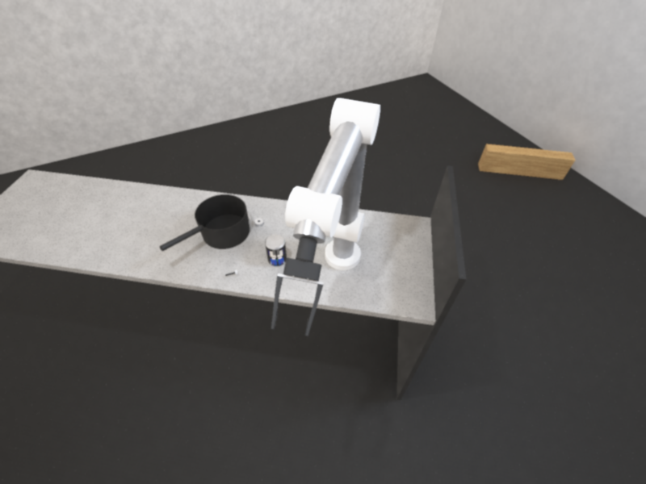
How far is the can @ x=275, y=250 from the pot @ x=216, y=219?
0.39 m
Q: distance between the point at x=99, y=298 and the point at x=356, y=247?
About 1.72 m apart.
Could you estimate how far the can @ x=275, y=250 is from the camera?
Maybe 1.31 m.
